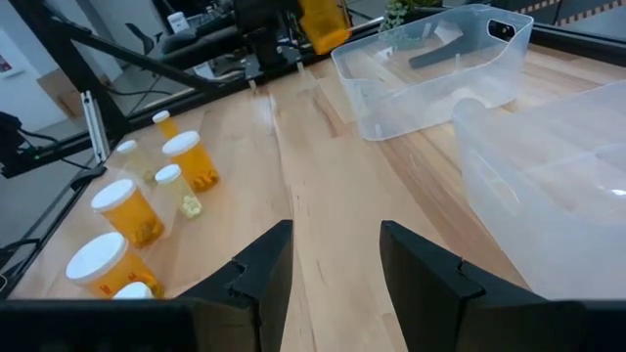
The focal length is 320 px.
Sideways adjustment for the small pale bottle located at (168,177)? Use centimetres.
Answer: Left: 15.8 cm
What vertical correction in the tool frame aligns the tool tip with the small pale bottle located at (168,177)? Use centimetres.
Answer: Down: 5.9 cm
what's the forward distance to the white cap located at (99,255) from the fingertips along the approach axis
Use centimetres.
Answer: 11.0 cm
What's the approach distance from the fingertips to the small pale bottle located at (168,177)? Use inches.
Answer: 8.3 in
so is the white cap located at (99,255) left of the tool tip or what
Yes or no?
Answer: Yes
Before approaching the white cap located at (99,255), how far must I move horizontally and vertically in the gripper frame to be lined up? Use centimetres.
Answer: Left: 17.4 cm, down: 8.6 cm
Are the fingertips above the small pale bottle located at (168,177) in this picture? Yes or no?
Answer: No
